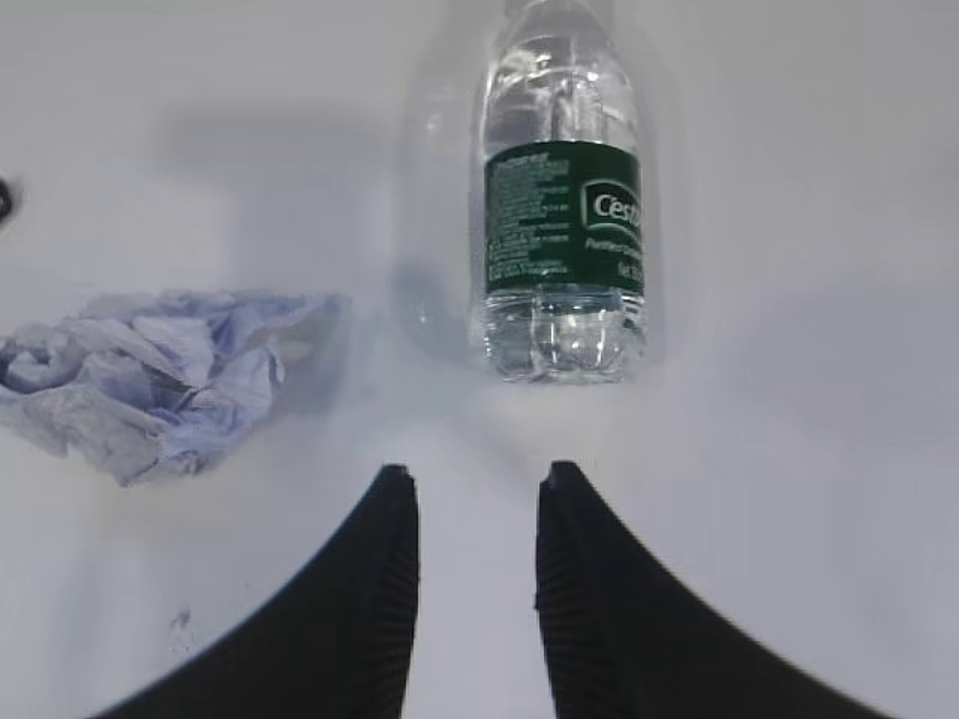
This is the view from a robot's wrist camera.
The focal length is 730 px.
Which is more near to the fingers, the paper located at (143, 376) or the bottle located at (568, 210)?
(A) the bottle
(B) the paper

A

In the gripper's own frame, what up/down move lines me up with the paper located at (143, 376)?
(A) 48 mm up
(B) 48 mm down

B

